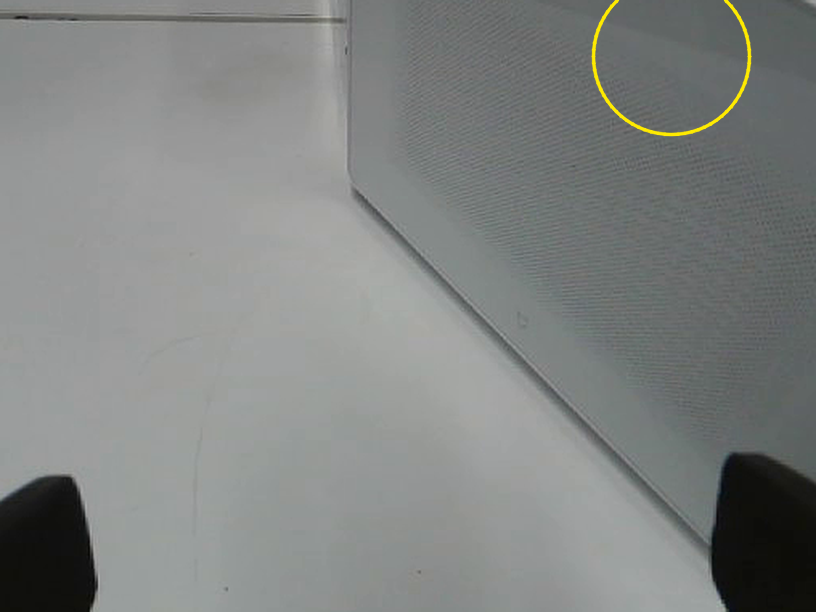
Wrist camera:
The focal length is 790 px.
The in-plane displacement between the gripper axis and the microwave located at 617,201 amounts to 9.2cm to the right and 0.9cm up.
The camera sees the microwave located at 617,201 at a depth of 33.1cm.
